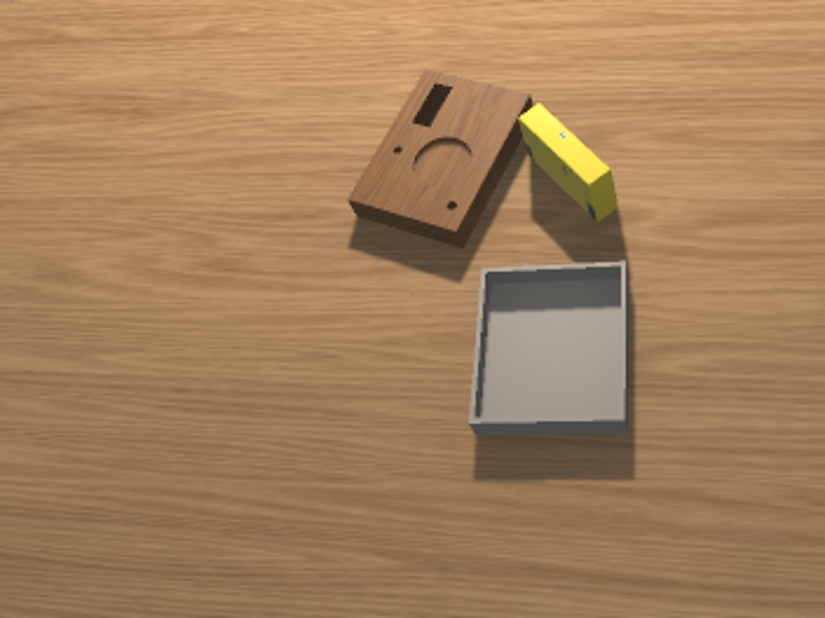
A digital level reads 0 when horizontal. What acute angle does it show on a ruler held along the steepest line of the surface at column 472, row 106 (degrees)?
0

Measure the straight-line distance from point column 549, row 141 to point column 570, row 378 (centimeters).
19

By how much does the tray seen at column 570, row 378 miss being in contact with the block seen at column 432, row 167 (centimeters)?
4

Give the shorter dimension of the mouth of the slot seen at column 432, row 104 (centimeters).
2

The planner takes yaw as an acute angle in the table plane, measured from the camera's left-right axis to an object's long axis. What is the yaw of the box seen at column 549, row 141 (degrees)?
56

